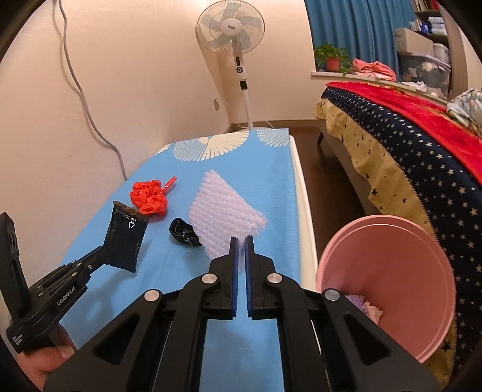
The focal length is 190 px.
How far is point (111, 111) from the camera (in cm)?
38.6
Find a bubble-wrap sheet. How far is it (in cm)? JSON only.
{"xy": [223, 207], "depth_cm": 16.0}
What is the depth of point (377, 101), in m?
0.39
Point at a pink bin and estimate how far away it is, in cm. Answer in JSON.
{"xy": [388, 271], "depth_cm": 26.1}
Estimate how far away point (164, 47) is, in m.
0.56
